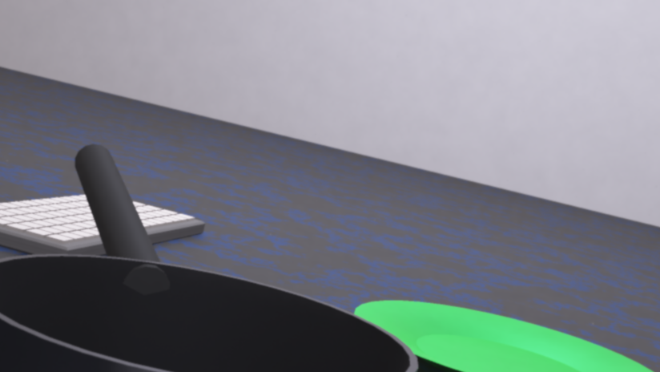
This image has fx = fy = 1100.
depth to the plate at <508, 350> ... 35.7 in
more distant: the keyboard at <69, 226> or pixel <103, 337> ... the keyboard at <69, 226>
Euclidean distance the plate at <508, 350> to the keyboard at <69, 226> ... 15.5 in
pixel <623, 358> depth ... 35.9 in
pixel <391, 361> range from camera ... 17.4 in
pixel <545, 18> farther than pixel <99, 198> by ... 92.3 in
